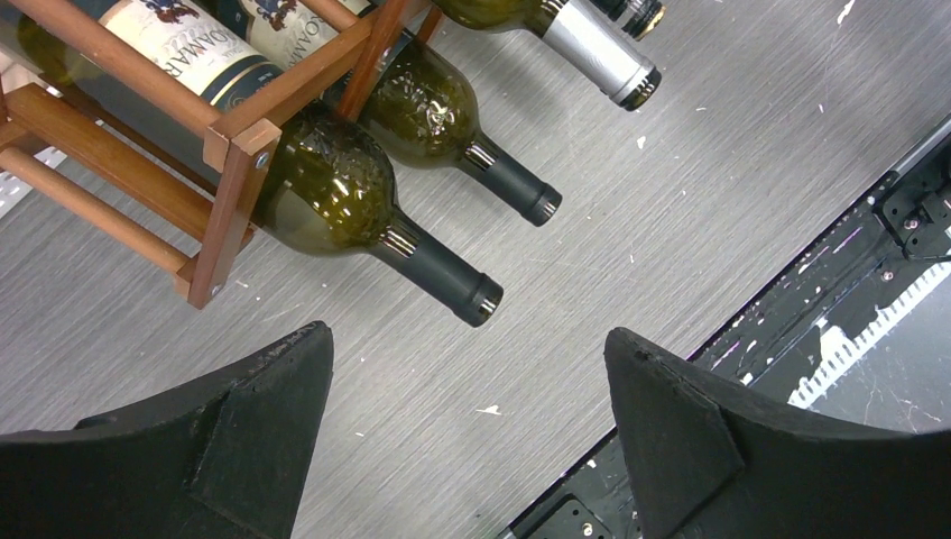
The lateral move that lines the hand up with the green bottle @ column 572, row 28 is 5 cm to the right.
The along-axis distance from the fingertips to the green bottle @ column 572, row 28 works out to 18 cm.
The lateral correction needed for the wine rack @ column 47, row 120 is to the left.
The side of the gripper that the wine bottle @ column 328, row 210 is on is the left.
